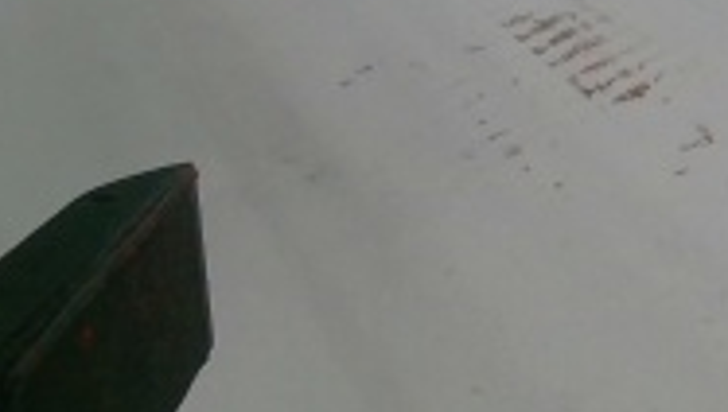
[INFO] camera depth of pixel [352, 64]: 0.401 m
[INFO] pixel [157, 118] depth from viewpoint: 0.397 m
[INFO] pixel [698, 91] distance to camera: 0.347 m
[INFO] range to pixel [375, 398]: 0.276 m
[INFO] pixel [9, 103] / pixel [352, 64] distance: 0.165 m
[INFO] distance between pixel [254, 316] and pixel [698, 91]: 0.205 m
